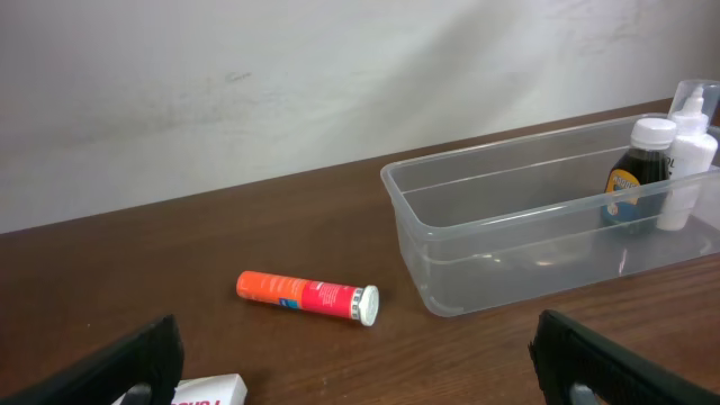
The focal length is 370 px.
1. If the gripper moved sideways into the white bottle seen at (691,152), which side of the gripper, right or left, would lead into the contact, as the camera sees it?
Right
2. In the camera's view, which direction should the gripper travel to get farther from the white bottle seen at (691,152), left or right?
Left
